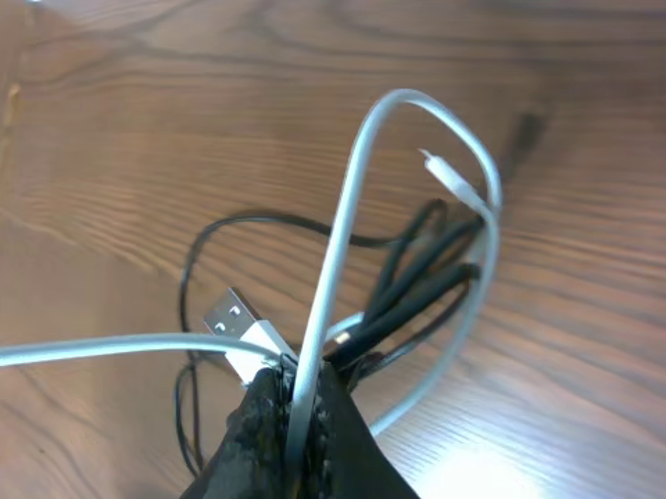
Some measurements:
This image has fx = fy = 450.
Find a USB plug and give the pixel.
(243, 322)

What is the distance between the camera and point (214, 401)? Spell it out.
fifteen inches

